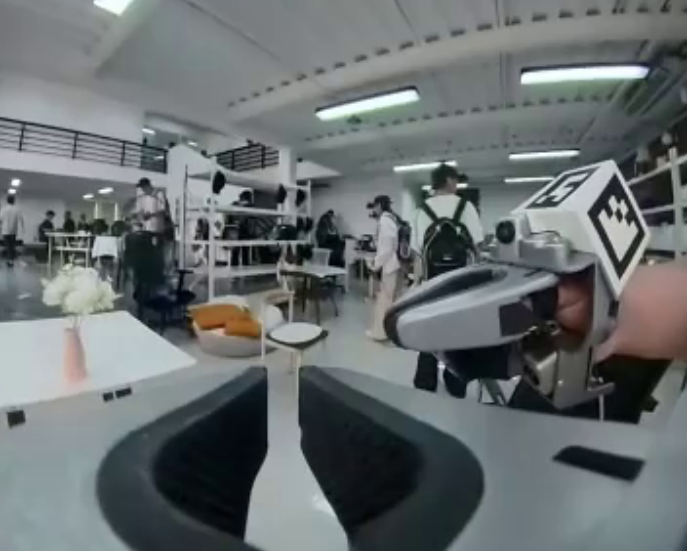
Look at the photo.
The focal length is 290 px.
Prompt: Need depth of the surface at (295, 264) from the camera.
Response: About 4138 millimetres

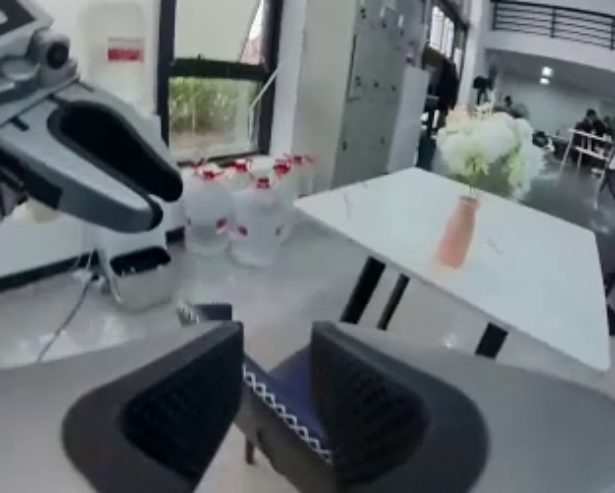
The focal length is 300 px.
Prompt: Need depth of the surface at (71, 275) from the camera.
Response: About 1298 millimetres

